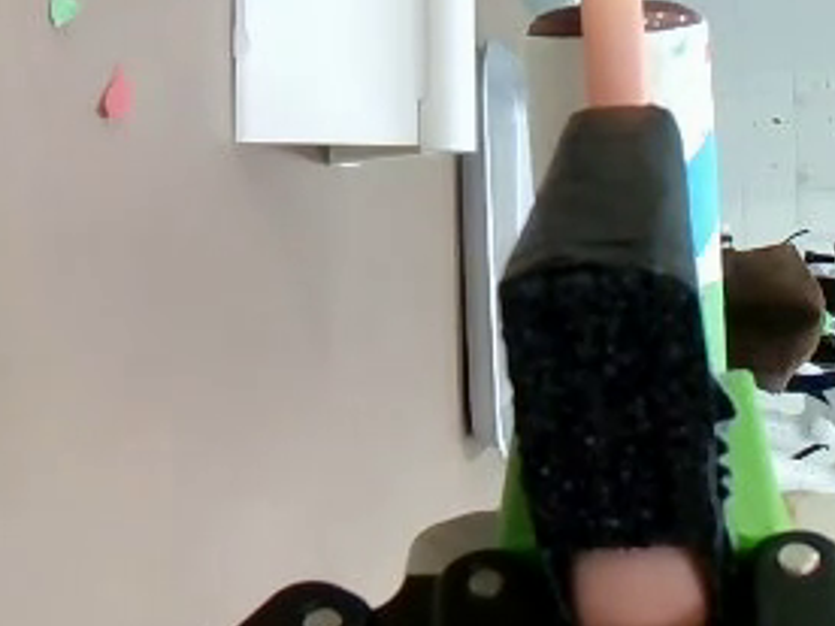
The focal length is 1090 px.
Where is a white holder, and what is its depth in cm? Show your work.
Position in the image: (355, 28)
Opposite edges: (234, 39), (476, 39)
Size in pixels = 476 - 234 = 242 px
Physical size ≈ 11.1 cm
Distance = focal length * physical size / size in pixels = 1090 * 11.1 / 242 = 50.0 cm
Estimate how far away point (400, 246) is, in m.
0.725
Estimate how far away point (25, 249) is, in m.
0.303
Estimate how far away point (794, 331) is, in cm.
97.2
